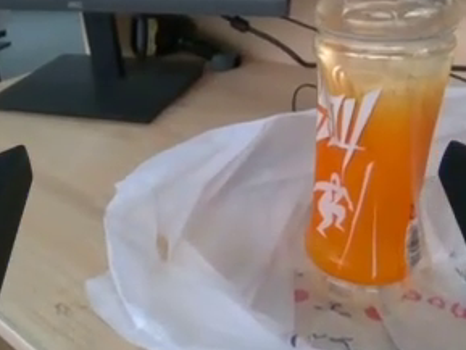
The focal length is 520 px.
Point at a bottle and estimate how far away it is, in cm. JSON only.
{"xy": [387, 13], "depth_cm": 23.2}
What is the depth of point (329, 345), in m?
0.29
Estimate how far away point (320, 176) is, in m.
0.30
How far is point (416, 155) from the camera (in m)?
0.27
